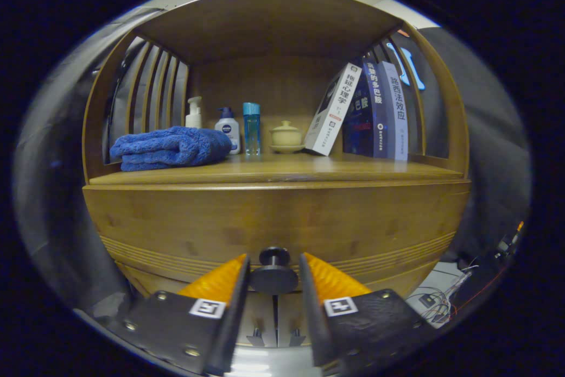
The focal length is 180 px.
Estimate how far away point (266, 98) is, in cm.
43.9
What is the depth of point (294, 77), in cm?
41.9
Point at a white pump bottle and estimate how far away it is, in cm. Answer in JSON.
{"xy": [194, 113], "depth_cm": 38.1}
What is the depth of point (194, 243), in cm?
14.6
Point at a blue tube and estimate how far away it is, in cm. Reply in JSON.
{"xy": [251, 128], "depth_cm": 38.5}
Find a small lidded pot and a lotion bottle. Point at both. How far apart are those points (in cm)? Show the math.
Small lidded pot: at (285, 136), depth ≈ 36.7 cm
Lotion bottle: at (228, 128), depth ≈ 39.5 cm
Difference in the image plane ≈ 14.2 cm
Depth difference = 39.5 - 36.7 = 2.8 cm
Total distance = √(difference in the image plane² + depth difference²) = √(14.2² + 2.8²) = 14.5 cm
